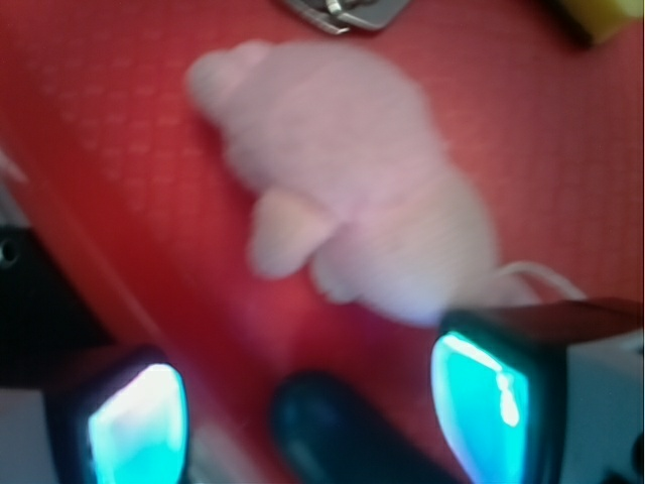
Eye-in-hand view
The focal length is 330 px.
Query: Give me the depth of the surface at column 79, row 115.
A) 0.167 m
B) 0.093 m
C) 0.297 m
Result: B) 0.093 m
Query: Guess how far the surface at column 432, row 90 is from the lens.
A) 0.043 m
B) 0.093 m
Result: B) 0.093 m
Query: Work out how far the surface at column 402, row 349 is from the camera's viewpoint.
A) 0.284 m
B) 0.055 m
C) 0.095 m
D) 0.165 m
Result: C) 0.095 m
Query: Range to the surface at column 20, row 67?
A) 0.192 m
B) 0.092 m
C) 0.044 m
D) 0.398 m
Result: B) 0.092 m
